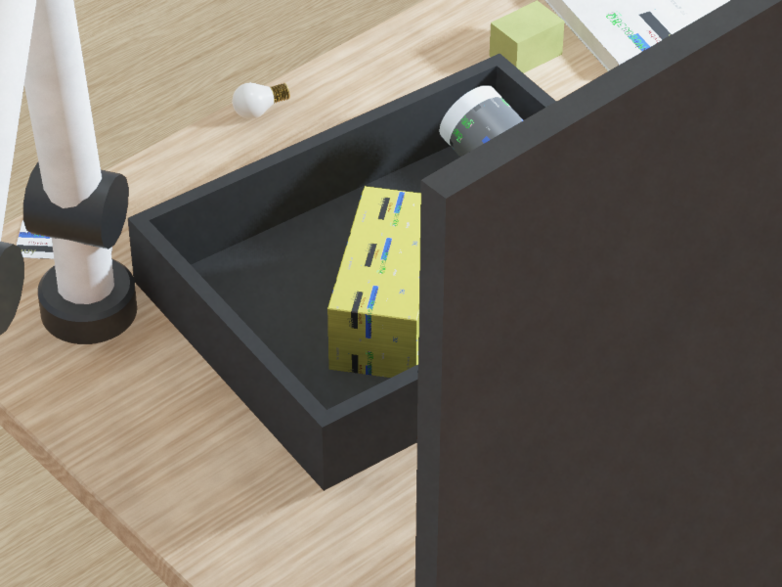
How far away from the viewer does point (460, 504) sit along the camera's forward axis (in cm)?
145.8

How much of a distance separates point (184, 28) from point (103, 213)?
1.440 m

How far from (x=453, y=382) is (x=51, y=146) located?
0.624 meters

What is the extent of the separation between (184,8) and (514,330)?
2067 mm

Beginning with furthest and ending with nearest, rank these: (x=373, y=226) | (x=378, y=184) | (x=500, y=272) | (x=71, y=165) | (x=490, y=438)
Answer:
(x=378, y=184)
(x=373, y=226)
(x=71, y=165)
(x=490, y=438)
(x=500, y=272)

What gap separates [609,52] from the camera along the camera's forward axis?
2.293 meters

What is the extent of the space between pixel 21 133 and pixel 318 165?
114.0 cm

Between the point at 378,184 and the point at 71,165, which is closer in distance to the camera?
the point at 71,165

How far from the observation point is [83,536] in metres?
2.670

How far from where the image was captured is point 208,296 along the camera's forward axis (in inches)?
77.58

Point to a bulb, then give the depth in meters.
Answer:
[257, 99], 2.233 meters

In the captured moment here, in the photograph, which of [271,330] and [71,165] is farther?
[271,330]

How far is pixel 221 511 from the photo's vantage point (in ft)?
6.234

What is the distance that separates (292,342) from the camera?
2.034 metres

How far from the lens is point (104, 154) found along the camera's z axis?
10.331 feet

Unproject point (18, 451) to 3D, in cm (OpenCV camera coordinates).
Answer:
(-43.4, 18.4, 276.3)

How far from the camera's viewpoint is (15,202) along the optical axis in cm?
307.9

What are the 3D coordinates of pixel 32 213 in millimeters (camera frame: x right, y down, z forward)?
(-295, -65, 1954)
